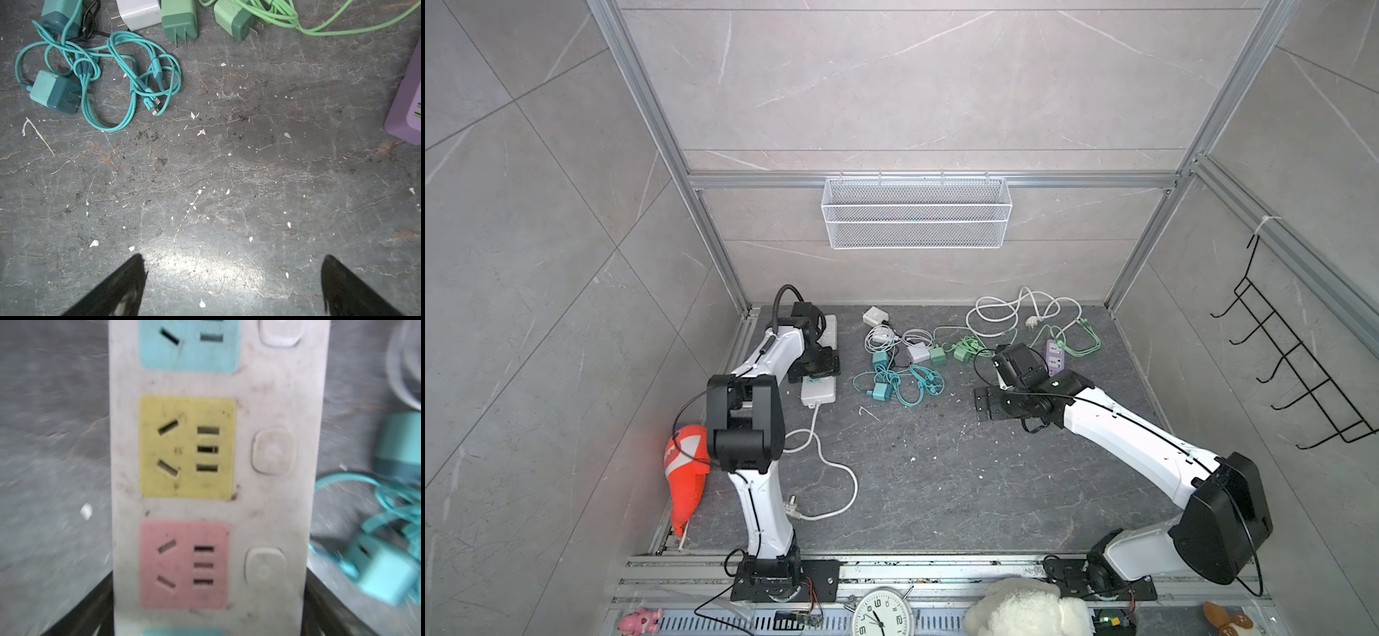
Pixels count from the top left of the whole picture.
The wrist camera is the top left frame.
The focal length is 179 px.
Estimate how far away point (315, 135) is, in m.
0.23
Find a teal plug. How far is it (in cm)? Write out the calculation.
Pixel: (55, 91)
Edges: (49, 108), (58, 75)
Size in the image = sqrt((58 - 49)^2 + (108 - 75)^2) = 34 px
Physical size: about 4.2 cm
Depth = focal length * physical size / size in the image = 179 * 4.2 / 34 = 22.1 cm
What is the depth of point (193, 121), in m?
0.24
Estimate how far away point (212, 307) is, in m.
0.22
